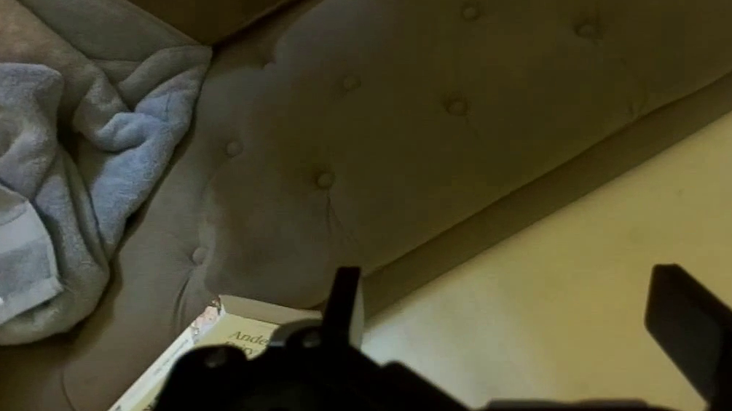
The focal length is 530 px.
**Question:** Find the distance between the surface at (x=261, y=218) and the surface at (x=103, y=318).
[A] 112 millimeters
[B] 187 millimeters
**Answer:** B

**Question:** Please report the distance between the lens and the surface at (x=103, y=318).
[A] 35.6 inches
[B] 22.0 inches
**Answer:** B

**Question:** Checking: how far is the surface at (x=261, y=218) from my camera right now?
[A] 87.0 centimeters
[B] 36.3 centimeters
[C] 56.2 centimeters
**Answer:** C

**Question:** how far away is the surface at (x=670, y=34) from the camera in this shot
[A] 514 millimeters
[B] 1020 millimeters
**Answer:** A

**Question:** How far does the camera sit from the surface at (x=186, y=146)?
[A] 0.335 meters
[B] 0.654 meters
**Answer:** B

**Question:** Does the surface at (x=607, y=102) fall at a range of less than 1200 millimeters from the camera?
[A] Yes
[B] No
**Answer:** A

